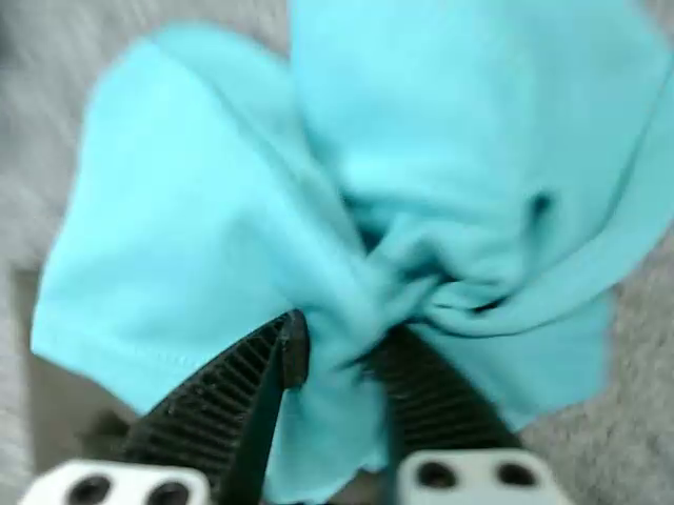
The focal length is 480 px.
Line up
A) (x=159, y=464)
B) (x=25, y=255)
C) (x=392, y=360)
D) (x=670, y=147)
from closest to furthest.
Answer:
1. (x=159, y=464)
2. (x=392, y=360)
3. (x=670, y=147)
4. (x=25, y=255)

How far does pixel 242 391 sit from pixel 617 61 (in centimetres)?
12.9

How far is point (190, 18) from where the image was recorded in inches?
5.64

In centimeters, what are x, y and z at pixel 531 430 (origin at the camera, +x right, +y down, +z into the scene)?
(7.2, 6.4, 16.7)

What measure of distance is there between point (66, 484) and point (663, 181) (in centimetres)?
15.4

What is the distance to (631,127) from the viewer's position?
0.13 metres

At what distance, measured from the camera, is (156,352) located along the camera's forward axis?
140mm

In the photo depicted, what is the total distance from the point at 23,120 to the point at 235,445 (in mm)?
121

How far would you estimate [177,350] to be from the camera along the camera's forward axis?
140 mm

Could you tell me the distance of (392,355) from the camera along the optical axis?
111mm

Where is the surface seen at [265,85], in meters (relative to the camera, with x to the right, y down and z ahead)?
(-0.016, -0.044, 0.133)

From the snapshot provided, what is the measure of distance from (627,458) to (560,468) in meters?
0.02

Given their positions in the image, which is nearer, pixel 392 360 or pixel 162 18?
pixel 392 360

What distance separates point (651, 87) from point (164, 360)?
0.16 meters

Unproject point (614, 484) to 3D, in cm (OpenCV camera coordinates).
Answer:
(10.4, 8.6, 17.2)

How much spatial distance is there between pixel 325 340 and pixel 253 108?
0.218 ft

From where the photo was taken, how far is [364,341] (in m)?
0.13

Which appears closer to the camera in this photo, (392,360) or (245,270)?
(392,360)

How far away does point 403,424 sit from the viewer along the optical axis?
0.09 metres

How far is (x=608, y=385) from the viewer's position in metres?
0.17

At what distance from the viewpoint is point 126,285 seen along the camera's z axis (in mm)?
137

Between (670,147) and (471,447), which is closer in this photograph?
(471,447)

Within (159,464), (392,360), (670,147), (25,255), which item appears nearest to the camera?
(159,464)
